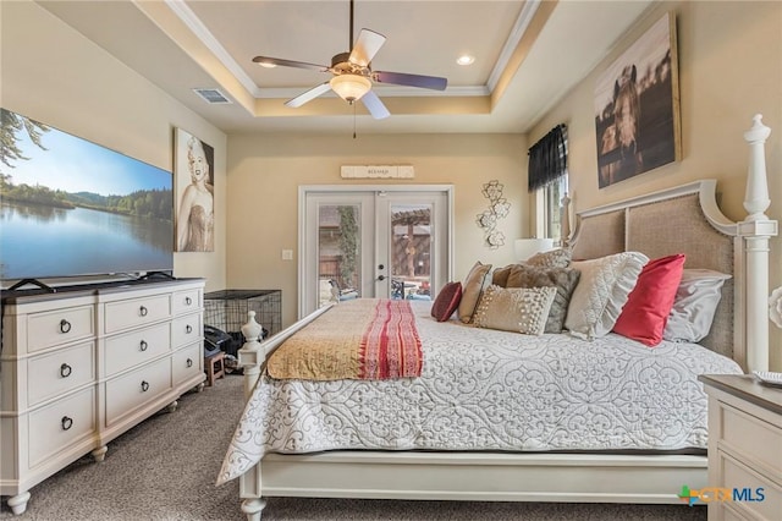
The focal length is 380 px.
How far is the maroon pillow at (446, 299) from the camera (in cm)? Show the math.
Edge pixels: (459, 281), (435, 320)
Real size: about 28.8 cm
Apparent size = sqrt((459 - 435)^2 + (320 - 281)^2) = 46 px
Depth = focal length * real size / apparent size = 380 * 28.8 / 46 = 237.9 cm
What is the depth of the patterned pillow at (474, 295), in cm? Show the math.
Edge pixels: (490, 264), (460, 321)
Real size: about 40.3 cm
Apparent size = sqrt((490 - 460)^2 + (321 - 264)^2) = 64 px
Depth = focal length * real size / apparent size = 380 * 40.3 / 64 = 239.3 cm
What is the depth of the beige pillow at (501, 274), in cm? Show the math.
Edge pixels: (511, 264), (502, 287)
Real size: about 15.8 cm
Apparent size = sqrt((511 - 502)^2 + (287 - 264)^2) = 25 px
Depth = focal length * real size / apparent size = 380 * 15.8 / 25 = 240.2 cm
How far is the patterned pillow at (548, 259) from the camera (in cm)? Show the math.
Edge pixels: (525, 261), (571, 260)
Real size: about 28.7 cm
Apparent size = sqrt((571 - 525)^2 + (261 - 260)^2) = 46 px
Depth = focal length * real size / apparent size = 380 * 28.7 / 46 = 237.1 cm
